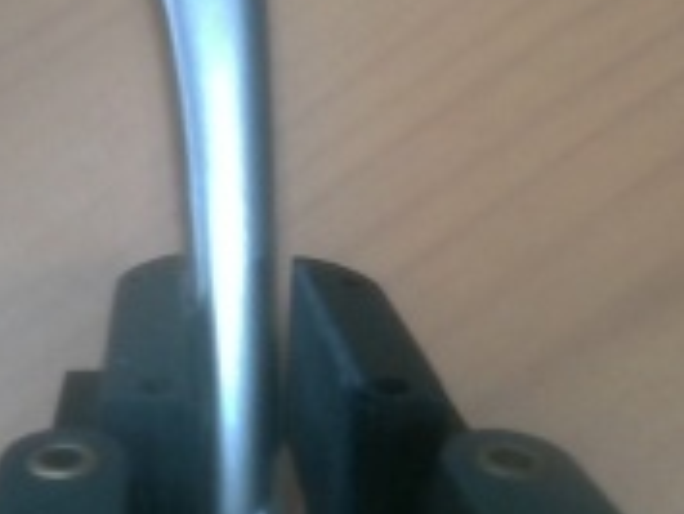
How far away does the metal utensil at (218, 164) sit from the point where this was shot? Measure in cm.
10.2
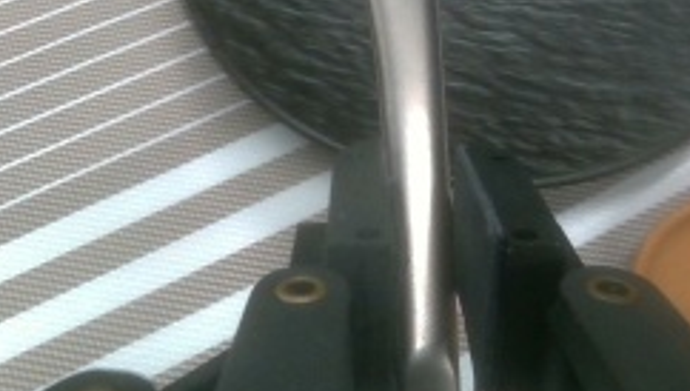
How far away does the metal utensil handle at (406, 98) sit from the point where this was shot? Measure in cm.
9.3
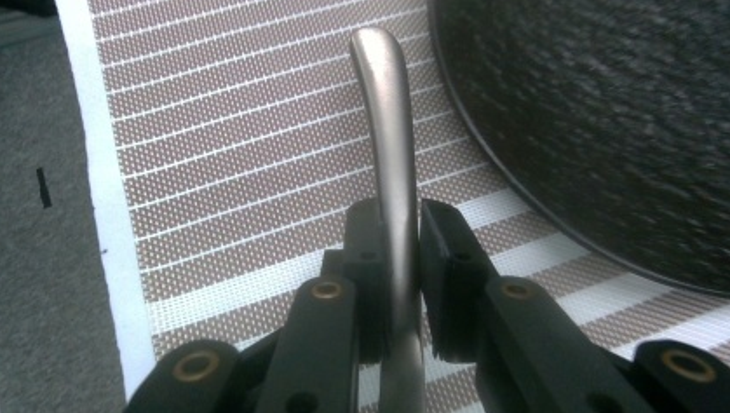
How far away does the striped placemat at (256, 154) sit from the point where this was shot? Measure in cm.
15.1
